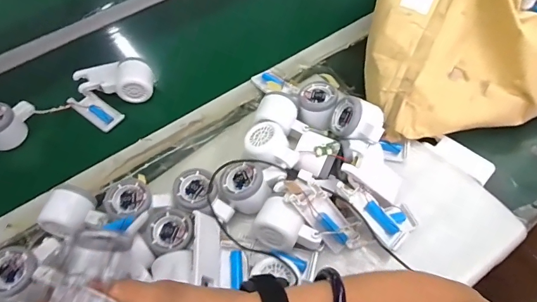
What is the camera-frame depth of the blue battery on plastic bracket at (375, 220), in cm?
48.4
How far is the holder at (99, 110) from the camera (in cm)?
63.4
